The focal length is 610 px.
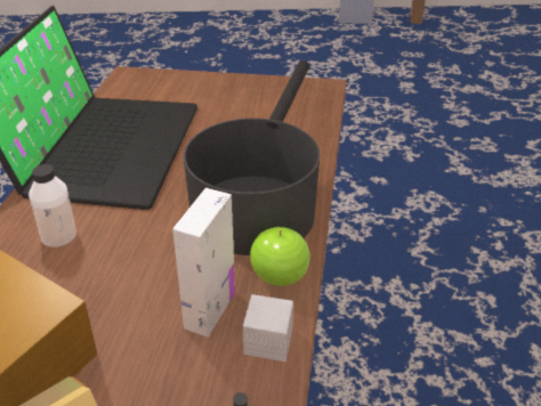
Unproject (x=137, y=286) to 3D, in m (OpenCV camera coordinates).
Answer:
(-0.184, 0.116, 0.837)

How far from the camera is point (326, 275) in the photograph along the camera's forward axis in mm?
1949

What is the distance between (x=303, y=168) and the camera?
97.4 cm

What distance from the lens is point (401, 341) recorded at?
1755 mm

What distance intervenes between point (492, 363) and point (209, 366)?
118.8 cm

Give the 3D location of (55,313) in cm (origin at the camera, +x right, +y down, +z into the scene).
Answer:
(-24.1, 12.4, 67.3)

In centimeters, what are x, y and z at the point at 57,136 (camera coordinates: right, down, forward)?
(-39.6, -12.3, 109.6)

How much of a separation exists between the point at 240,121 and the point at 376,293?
1068 millimetres

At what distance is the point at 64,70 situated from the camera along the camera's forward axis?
113.9cm

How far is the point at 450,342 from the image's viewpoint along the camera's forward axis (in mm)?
1757

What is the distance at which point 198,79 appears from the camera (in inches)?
52.49

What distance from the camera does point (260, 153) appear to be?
1008 mm

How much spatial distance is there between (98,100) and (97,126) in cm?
10.6

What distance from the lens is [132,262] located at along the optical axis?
873mm

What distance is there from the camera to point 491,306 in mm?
1864
